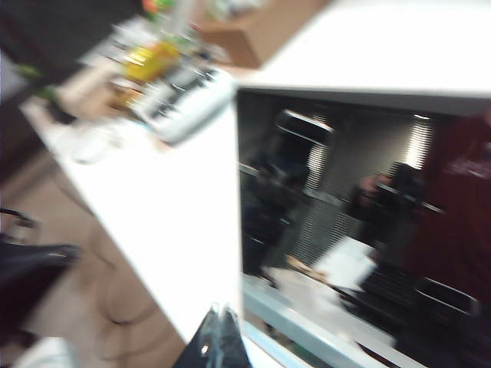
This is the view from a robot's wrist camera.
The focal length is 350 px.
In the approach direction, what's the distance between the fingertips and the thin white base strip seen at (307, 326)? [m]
Around 0.133 metres to go.
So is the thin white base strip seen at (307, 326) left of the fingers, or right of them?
The answer is right.
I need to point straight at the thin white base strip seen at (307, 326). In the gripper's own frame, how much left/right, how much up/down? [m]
It's 0.056 metres right and 0.183 metres down.
